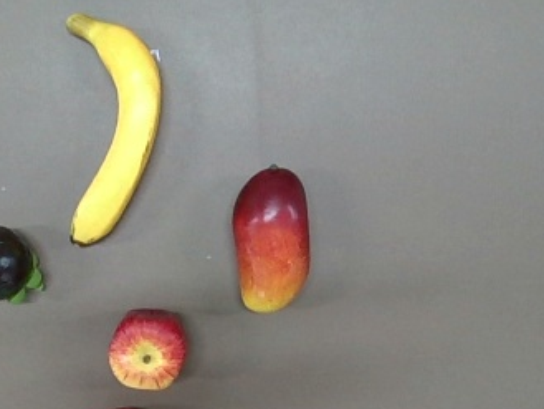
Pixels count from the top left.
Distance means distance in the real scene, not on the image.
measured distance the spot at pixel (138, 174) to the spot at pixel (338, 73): 190 mm
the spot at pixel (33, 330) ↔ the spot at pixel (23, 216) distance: 104 mm
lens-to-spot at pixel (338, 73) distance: 564 mm
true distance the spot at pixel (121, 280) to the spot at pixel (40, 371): 115 mm
